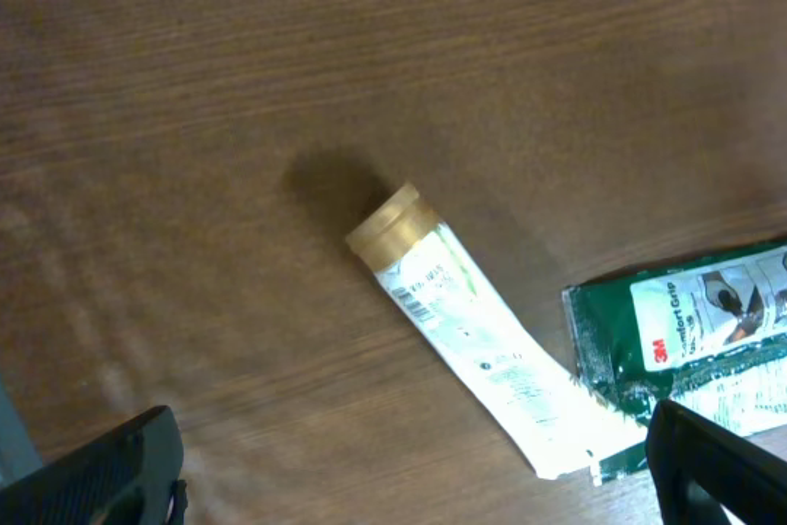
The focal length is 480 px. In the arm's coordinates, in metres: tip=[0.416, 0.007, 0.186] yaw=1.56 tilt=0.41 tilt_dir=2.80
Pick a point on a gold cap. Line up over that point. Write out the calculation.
Gold cap: pixel (401, 223)
Going straight down, the gripper lands at: (370, 295)
Offset right in the image ≈ 0.014 m
Offset up in the image ≈ 0.044 m
Image right, in the arm's axes = (cos(yaw), sin(yaw)) = (cos(1.56), sin(1.56)) = (0.011, 1.000)
Image up, in the arm's axes = (-sin(yaw), cos(yaw)) = (-1.000, 0.011)
Move = offset right * image right + offset up * image up = 0.014 * (0.011, 1.000) + 0.044 * (-1.000, 0.011) = (-0.044, 0.014) m
New position = tip + move = (0.416, 0.007) + (-0.044, 0.014) = (0.372, 0.021) m
Distance to move = sqrt((-0.044)^2 + 0.014^2) = 0.046 m
Lined up to begin with (within 0.02 m)? 0.046 >= 0.02, so no
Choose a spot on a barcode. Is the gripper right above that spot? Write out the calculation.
Barcode: pixel (417, 308)
Going straight down, the gripper lands at: (370, 295)
Offset right in the image ≈ 0.023 m
Offset up in the image ≈ -0.001 m
Image right, in the arm's axes = (cos(yaw), sin(yaw)) = (cos(1.56), sin(1.56)) = (0.011, 1.000)
Image up, in the arm's axes = (-sin(yaw), cos(yaw)) = (-1.000, 0.011)
Move = offset right * image right + offset up * image up = 0.023 * (0.011, 1.000) + (-0.001) * (-1.000, 0.011) = (0.001, 0.023) m
New position = tip + move = (0.416, 0.007) + (0.001, 0.023) = (0.417, 0.030) m
Distance to move = sqrt(0.001^2 + 0.023^2) = 0.023 m
Lined up (within 0.02 m)? 0.023 >= 0.02, so no
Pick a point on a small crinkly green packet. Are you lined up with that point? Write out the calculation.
Small crinkly green packet: pixel (738, 333)
Going straight down, the gripper lands at: (370, 295)
Offset right in the image ≈ 0.246 m
Offset up in the image ≈ -0.026 m
Image right, in the arm's axes = (cos(yaw), sin(yaw)) = (cos(1.56), sin(1.56)) = (0.011, 1.000)
Image up, in the arm's axes = (-sin(yaw), cos(yaw)) = (-1.000, 0.011)
Move = offset right * image right + offset up * image up = 0.246 * (0.011, 1.000) + (-0.026) * (-1.000, 0.011) = (0.029, 0.246) m
New position = tip + move = (0.416, 0.007) + (0.029, 0.246) = (0.445, 0.253) m
Distance to move = sqrt(0.029^2 + 0.246^2) = 0.248 m
Lined up (within 0.02 m)? 0.248 >= 0.02, so no
